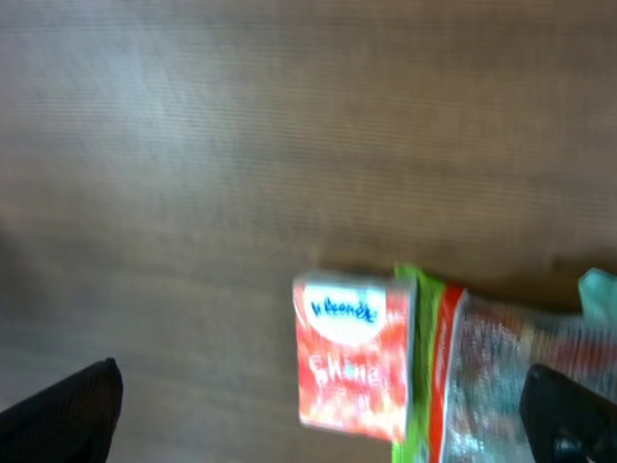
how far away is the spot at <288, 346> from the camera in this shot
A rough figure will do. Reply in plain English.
From where the picture was taken, the spot at <288, 346> is about 9 in away.

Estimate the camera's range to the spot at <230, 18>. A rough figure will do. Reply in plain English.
In this image, the depth of the spot at <230, 18> is roughly 8 in.

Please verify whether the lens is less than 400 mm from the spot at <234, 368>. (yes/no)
yes

